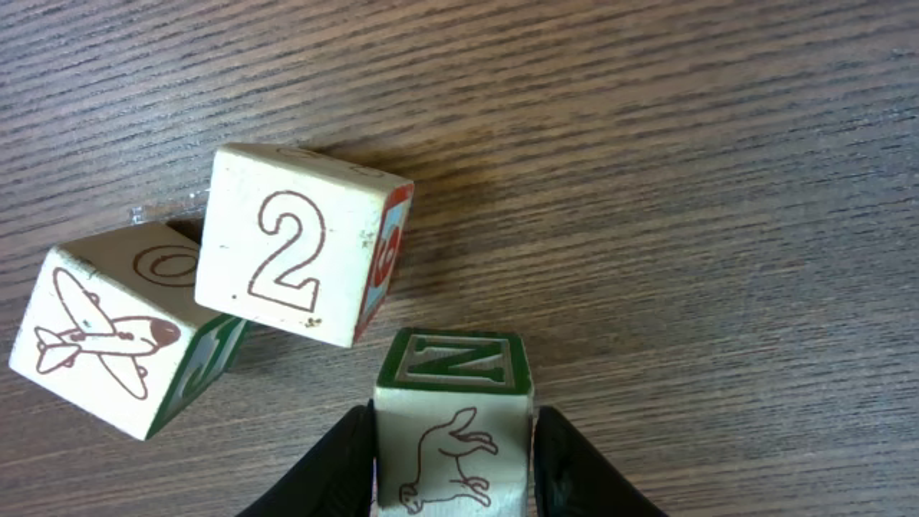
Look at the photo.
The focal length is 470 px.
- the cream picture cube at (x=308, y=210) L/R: Left
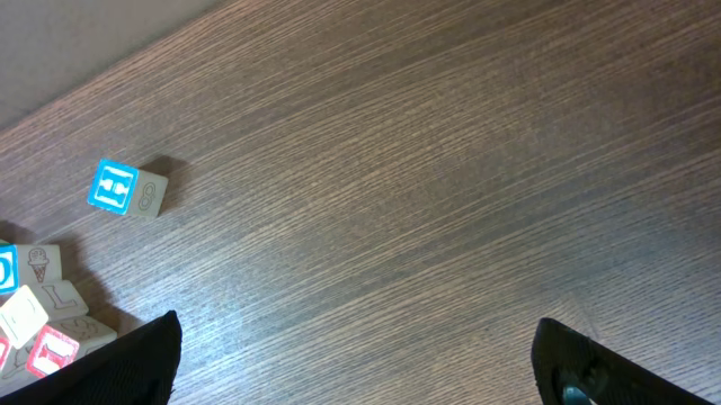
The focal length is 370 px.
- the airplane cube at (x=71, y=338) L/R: Left
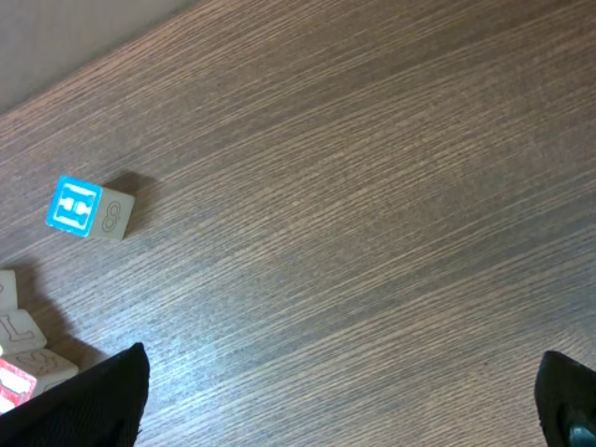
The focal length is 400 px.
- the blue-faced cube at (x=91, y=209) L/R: Left
